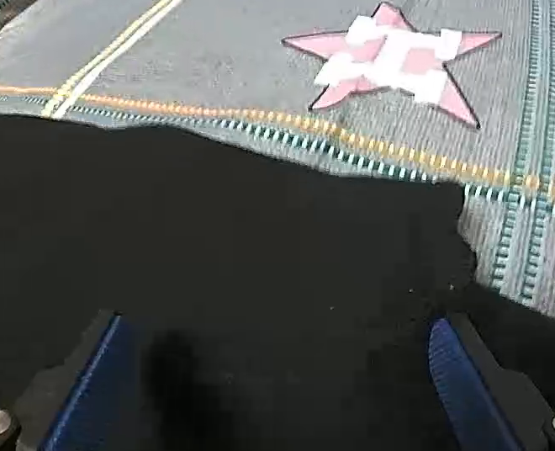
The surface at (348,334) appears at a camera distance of 14 cm.
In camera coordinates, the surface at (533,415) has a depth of 8 cm.
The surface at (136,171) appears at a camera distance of 18 cm.
